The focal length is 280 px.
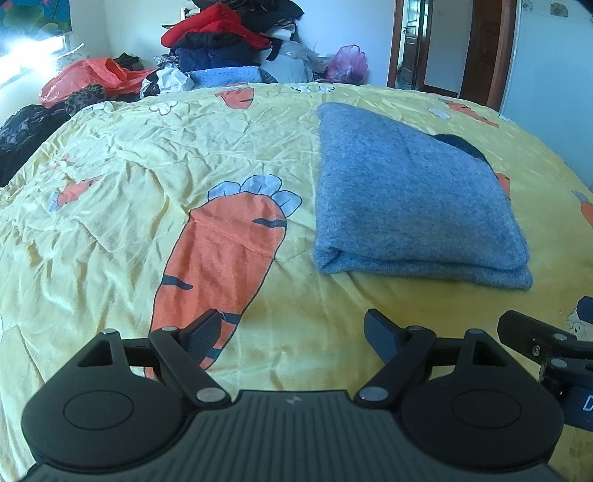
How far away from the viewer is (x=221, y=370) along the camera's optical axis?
0.15 metres

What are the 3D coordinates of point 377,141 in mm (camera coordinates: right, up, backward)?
(86, 106, -255)

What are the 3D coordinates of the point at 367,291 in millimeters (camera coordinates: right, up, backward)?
(54, -32, -193)

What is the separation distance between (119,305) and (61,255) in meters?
0.11

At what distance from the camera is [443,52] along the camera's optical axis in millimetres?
2746

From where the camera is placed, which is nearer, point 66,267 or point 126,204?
point 66,267

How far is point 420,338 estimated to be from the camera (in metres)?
0.09

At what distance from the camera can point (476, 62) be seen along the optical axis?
1602mm

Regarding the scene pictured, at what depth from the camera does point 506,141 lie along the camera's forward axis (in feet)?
1.44

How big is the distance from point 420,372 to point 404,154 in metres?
0.24

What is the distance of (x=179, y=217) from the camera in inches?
9.89

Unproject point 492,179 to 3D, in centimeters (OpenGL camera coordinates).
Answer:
(19.7, 6.6, -21.4)

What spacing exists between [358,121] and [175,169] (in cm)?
22.6

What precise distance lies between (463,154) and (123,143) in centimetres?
50.5

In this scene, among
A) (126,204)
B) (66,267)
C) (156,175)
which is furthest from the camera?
(156,175)

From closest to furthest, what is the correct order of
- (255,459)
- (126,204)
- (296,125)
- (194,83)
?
(255,459) → (126,204) → (296,125) → (194,83)

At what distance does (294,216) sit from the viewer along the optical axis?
0.824 ft

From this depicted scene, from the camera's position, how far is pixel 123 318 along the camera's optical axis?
0.566ft

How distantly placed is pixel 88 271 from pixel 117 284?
0.04 metres

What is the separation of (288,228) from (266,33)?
1.89m

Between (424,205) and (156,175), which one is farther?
(156,175)

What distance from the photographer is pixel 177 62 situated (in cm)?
130.6

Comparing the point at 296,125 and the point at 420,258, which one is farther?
the point at 296,125
